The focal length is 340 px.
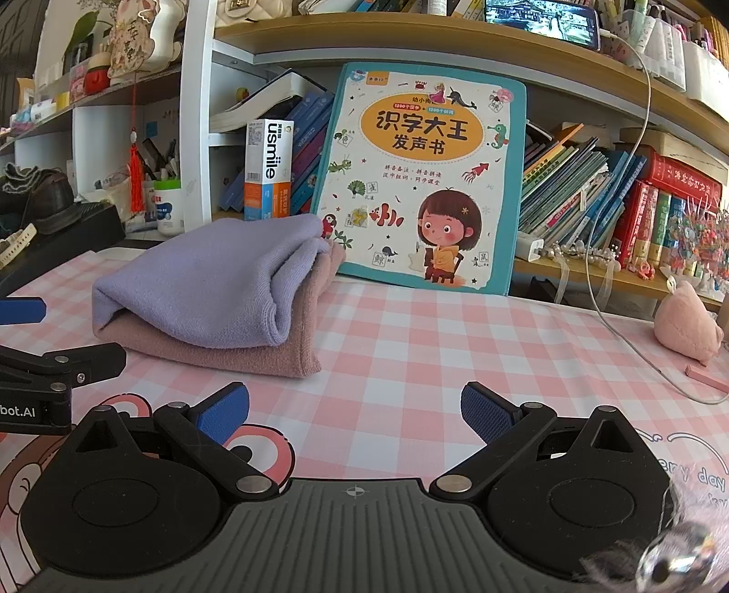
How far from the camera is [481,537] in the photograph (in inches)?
1.55

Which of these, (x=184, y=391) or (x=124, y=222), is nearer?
(x=184, y=391)

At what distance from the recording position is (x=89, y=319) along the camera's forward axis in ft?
0.893

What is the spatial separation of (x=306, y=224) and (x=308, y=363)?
0.191 metres

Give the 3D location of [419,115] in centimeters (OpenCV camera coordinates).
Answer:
(8.1, -22.6, 36.1)

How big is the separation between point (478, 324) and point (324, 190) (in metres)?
0.237

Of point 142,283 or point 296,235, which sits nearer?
point 142,283

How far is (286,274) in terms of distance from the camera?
248 mm

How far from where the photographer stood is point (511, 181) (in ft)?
1.121

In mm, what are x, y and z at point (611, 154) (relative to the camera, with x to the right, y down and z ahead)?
(402, -230, 375)

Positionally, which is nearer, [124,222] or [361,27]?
[361,27]

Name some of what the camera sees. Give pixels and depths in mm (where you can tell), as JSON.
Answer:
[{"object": "small pink plush", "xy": [688, 324]}, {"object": "garment", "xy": [213, 297], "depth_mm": 234}]

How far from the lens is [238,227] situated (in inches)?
14.33

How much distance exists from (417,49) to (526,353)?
432 millimetres

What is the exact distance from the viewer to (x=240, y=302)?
0.705 ft

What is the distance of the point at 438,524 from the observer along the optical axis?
0.044 meters

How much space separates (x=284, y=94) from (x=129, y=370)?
1.245ft

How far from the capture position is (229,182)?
0.514m
